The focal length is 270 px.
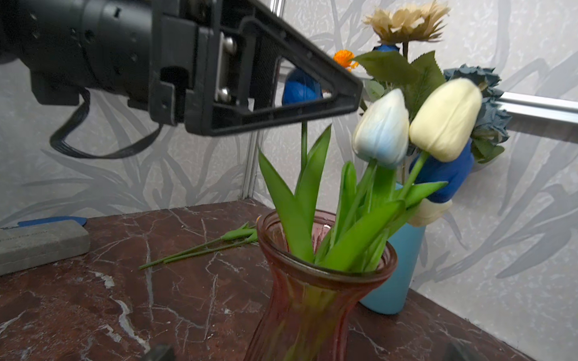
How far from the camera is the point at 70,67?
0.171 meters

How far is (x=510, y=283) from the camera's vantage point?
19.11 inches

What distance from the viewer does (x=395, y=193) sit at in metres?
0.179

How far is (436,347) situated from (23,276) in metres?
0.628

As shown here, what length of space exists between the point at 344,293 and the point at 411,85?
32.4cm

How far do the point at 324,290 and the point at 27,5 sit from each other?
0.223 metres

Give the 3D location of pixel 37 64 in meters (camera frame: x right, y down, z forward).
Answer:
(-0.148, -0.063, 0.176)

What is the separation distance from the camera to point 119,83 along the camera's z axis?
0.170m

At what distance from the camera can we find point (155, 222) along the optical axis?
62.3 cm

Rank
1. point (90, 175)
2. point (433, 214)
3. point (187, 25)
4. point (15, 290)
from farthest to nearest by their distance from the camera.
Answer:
1. point (90, 175)
2. point (15, 290)
3. point (433, 214)
4. point (187, 25)

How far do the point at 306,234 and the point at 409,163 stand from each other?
8.8 cm

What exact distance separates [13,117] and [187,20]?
602 millimetres

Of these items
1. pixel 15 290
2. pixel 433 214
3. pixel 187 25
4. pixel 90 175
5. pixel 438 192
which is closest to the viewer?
pixel 187 25

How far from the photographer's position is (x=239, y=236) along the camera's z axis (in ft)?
2.058

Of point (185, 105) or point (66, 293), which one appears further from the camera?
point (66, 293)

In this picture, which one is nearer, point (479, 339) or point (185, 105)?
point (185, 105)

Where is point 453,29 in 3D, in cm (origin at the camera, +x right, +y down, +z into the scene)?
(33.5, -28.6, 55.1)

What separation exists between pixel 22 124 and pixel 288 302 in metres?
0.642

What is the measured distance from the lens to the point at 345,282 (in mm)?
145

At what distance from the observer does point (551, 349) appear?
17.43 inches

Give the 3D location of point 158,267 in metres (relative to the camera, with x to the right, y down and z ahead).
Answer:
(-0.223, 0.143, 0.473)

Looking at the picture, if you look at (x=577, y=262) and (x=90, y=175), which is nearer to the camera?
(x=577, y=262)

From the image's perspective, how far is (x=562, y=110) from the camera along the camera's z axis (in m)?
0.417
